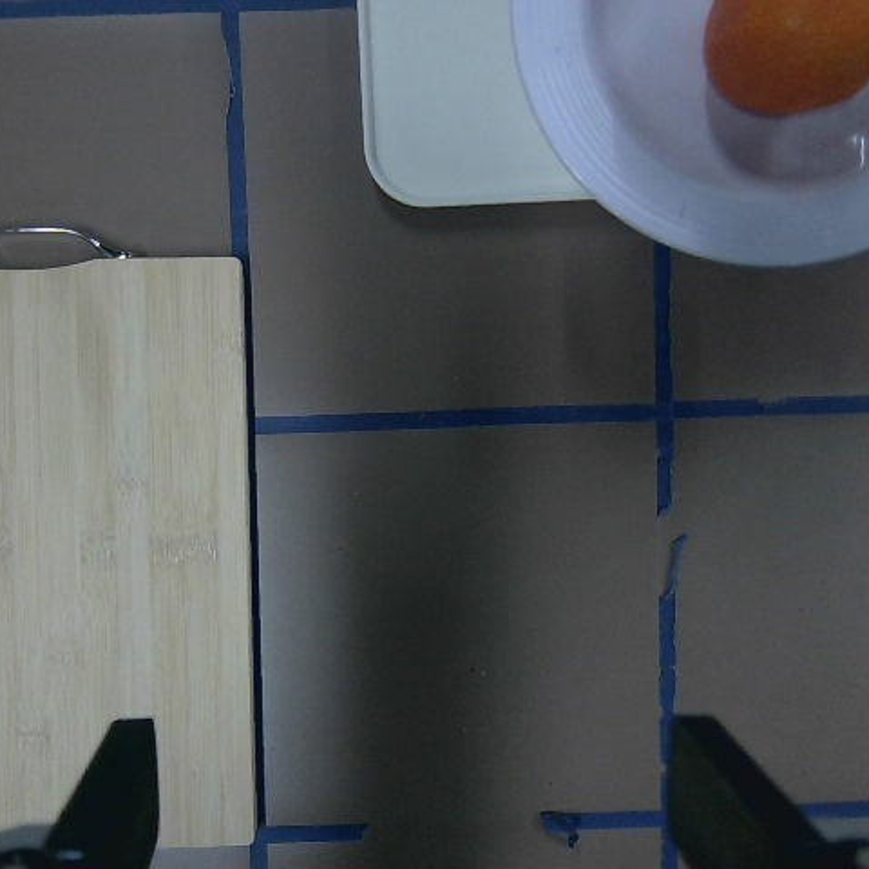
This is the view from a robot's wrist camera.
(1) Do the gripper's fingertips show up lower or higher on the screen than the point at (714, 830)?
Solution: higher
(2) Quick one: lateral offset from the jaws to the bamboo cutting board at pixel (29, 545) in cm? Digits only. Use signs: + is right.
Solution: -19.0
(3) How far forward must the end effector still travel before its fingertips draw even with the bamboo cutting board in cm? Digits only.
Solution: 30.9
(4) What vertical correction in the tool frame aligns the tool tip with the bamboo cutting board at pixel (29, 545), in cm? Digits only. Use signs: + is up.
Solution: -3.9
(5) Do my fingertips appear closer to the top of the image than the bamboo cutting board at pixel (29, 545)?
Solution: no
